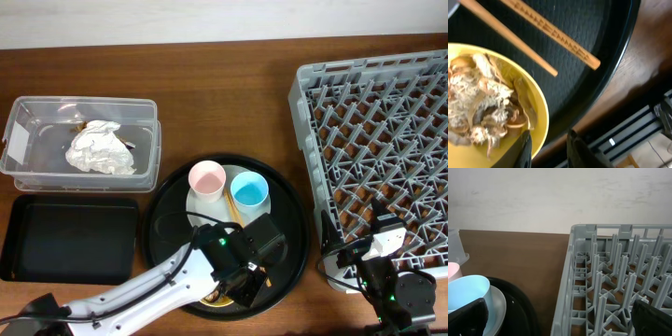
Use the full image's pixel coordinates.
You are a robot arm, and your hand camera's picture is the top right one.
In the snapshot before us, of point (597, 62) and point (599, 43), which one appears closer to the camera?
point (597, 62)

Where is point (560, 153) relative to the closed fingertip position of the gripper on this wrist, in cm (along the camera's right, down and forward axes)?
(0.7, 5.7, 10.3)

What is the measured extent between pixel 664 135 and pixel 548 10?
0.22 metres

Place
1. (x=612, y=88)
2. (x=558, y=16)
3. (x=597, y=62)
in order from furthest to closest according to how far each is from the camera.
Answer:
1. (x=612, y=88)
2. (x=558, y=16)
3. (x=597, y=62)

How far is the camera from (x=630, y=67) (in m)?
0.18

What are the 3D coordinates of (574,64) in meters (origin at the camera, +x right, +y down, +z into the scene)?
(0.015, -0.020, 0.160)

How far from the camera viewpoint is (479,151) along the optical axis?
0.14 metres

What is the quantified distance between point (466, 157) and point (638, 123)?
0.19m

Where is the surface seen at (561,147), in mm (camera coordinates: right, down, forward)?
(1, 84, 199)

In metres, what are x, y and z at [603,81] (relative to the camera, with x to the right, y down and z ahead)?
(0.044, -0.002, 0.157)

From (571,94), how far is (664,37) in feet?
0.40

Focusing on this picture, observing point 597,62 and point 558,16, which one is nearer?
point 597,62

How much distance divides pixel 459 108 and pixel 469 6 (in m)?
0.08

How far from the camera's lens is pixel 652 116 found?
0.19m

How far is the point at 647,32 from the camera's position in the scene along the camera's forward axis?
168 millimetres

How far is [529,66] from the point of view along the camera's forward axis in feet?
0.49

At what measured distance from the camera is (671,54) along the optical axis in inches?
7.35

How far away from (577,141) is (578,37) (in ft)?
0.35

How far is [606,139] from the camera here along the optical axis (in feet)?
0.63

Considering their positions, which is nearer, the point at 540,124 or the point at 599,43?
the point at 540,124

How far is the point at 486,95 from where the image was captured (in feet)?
0.41

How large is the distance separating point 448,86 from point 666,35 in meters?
0.23

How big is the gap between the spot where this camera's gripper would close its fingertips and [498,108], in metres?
0.06

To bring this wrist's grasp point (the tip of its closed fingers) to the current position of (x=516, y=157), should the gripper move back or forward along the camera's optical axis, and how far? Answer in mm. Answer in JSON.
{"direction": "back", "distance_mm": 34}

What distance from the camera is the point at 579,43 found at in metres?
0.15

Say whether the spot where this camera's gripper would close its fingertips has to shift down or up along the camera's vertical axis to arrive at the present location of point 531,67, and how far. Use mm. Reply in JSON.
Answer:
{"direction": "up", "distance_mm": 50}

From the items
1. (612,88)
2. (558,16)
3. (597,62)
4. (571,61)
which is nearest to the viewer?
(597,62)
